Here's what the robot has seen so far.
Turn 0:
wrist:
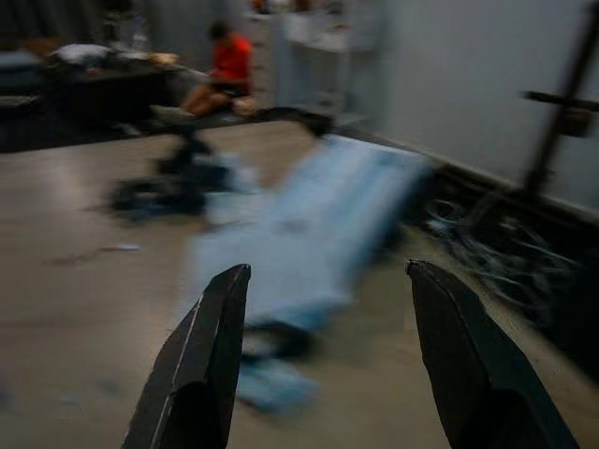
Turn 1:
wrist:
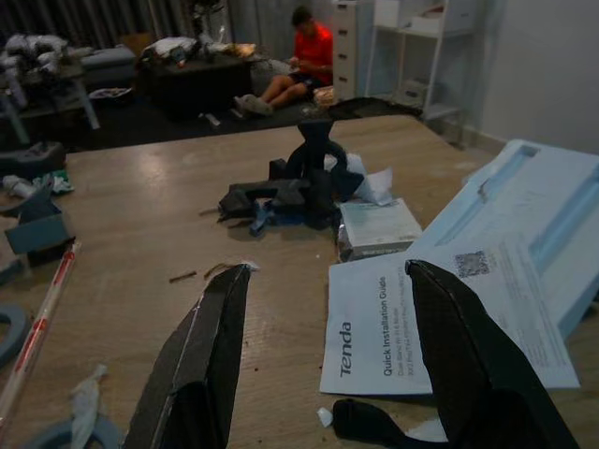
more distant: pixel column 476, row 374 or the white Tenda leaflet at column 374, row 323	white Tenda leaflet at column 374, row 323
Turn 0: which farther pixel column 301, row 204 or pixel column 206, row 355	pixel column 301, row 204
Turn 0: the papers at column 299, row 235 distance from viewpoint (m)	0.331
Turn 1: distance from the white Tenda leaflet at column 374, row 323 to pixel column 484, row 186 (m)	0.135
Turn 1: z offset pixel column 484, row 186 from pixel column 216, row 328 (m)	0.210
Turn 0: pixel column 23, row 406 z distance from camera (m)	0.259
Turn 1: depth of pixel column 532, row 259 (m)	0.237
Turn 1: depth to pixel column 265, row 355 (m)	0.268
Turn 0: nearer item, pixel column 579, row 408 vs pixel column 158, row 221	pixel column 579, row 408
